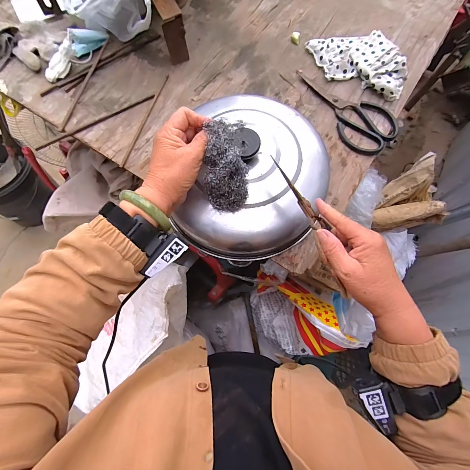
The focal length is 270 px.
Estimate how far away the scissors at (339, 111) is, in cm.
53.9
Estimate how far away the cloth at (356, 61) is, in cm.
55.4
